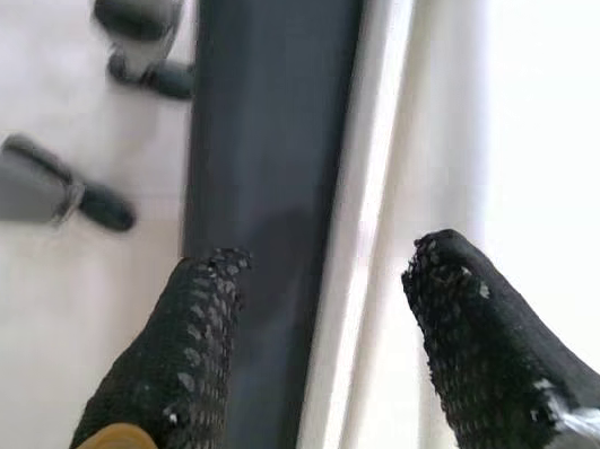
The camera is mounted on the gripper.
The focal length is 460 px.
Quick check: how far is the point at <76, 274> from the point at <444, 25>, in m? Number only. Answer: 0.841
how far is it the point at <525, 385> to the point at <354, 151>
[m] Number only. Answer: 0.099
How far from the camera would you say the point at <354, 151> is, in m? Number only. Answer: 0.148
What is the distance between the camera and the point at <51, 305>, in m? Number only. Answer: 0.829
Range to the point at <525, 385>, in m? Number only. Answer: 0.061
